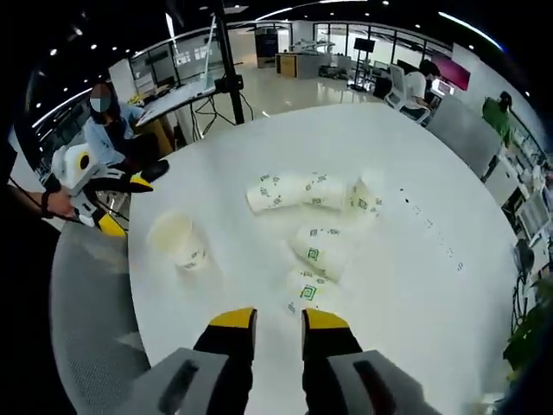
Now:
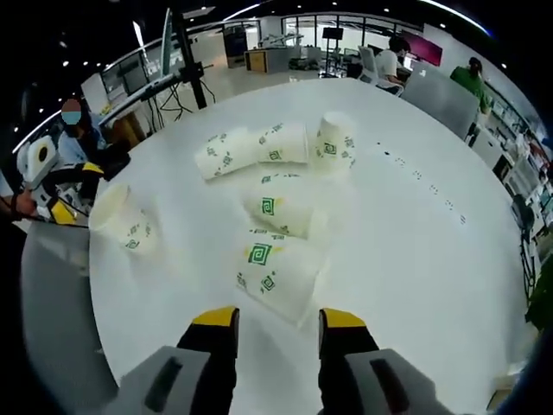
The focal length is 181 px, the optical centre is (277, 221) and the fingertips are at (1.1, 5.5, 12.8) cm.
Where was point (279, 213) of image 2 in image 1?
[321, 261]
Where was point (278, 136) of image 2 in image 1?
[322, 186]
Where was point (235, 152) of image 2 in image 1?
[285, 195]
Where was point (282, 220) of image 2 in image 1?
[322, 265]
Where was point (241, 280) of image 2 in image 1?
[291, 307]
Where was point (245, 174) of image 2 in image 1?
[290, 211]
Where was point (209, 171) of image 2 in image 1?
[259, 207]
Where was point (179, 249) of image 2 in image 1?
[231, 273]
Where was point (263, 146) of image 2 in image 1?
[308, 192]
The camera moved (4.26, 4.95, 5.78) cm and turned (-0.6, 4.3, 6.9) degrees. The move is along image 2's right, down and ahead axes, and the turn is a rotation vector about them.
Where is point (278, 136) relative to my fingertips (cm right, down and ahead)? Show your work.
In image 1: (322, 186)
Lens distortion: too large to triangulate
Estimated depth: about 22.5 cm
Right of the camera: about 0.1 cm
Down from the camera: about -11.5 cm
From the fingertips = (right, down, depth) - fingertips = (0.1, -11.5, 22.5) - (1.1, 5.5, 12.8) = (-1.0, -17.0, 9.7) cm
Between the fingers? no
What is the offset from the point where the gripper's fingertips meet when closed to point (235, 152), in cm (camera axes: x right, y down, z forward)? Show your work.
In image 1: (285, 195)
Lens distortion: too large to triangulate
Estimated depth: about 22.8 cm
Right of the camera: about -5.7 cm
Down from the camera: about -9.3 cm
From the fingertips = (right, down, depth) - fingertips = (-5.7, -9.3, 22.8) - (1.1, 5.5, 12.8) = (-6.8, -14.8, 10.0) cm
Between the fingers? no
